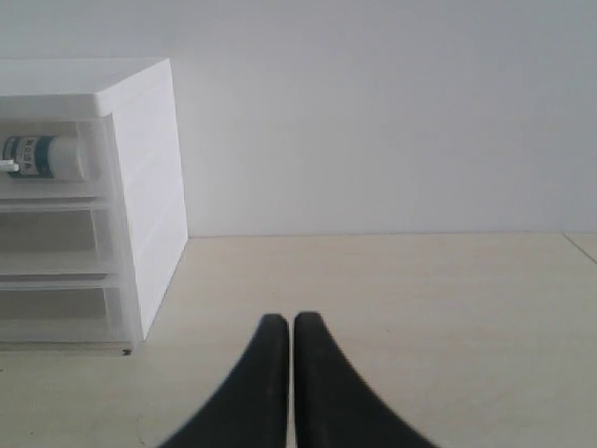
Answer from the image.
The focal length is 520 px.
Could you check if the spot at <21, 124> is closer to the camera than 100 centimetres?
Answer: Yes.
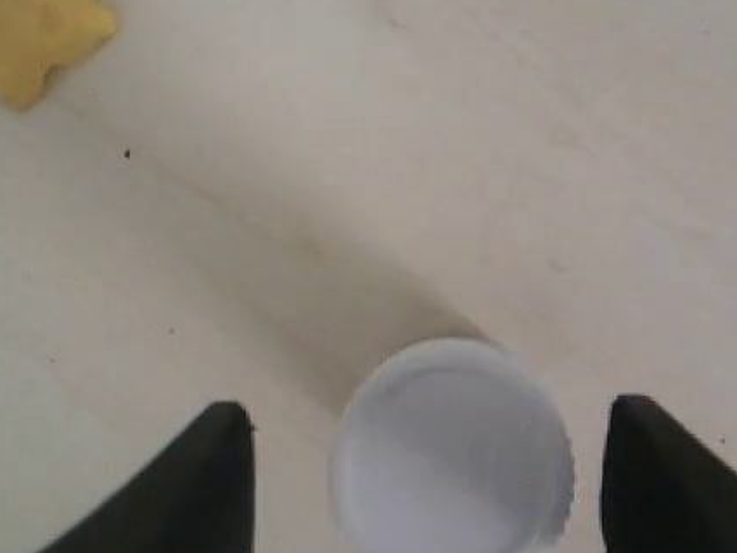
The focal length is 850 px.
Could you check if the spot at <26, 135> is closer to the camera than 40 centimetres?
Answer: Yes.
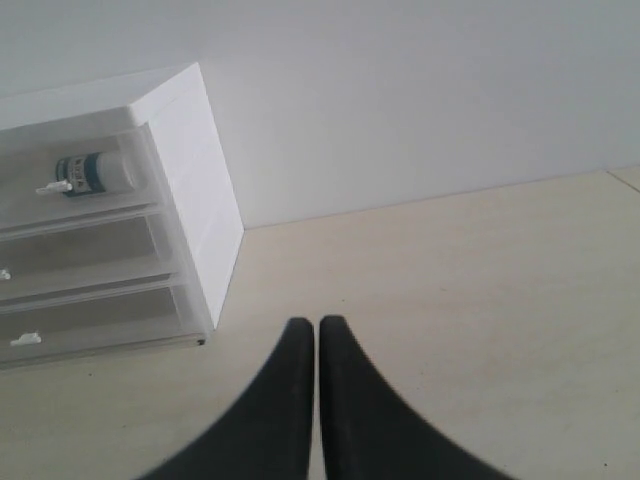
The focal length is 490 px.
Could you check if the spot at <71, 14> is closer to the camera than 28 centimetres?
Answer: No.
